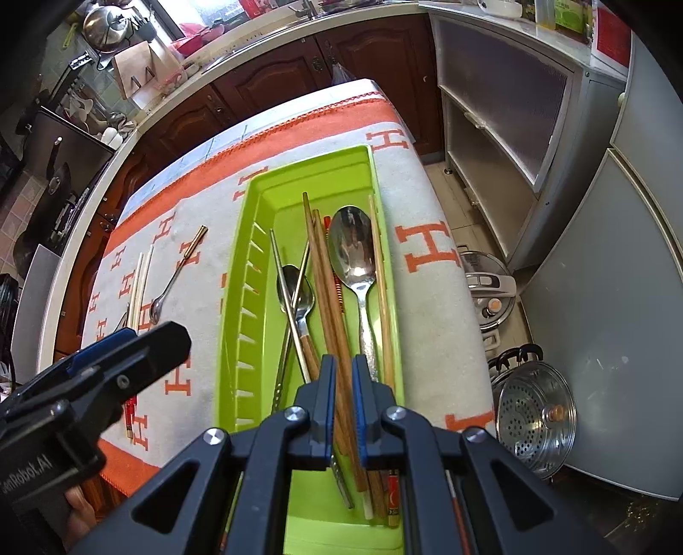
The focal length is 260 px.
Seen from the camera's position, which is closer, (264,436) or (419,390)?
(264,436)

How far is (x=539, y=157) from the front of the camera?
35.9 centimetres

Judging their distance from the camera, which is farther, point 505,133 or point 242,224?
point 505,133

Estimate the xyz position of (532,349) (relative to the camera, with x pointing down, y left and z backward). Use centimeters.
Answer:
(12.5, -43.5, -47.2)

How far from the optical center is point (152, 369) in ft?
0.260

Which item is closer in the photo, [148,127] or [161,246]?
[161,246]

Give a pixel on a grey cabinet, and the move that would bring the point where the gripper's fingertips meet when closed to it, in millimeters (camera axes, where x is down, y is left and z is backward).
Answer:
(504, 106), offset (-460, -365, -261)

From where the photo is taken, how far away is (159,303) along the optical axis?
267mm

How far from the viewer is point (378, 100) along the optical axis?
300 millimetres

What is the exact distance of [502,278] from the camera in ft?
2.087

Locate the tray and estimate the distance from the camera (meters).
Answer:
[239, 265], 0.193 meters

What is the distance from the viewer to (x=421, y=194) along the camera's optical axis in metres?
0.215

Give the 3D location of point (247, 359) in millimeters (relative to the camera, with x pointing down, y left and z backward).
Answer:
(48, 71, -180)

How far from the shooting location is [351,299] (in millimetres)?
194

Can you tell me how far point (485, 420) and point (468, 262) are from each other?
26.22 inches

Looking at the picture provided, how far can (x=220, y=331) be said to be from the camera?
0.165m

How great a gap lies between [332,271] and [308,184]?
0.096 meters

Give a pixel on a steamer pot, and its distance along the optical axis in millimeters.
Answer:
[533,419], 441 millimeters

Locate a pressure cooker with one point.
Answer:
(487, 290)

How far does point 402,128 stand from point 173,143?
0.937 metres

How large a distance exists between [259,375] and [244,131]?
0.428 m
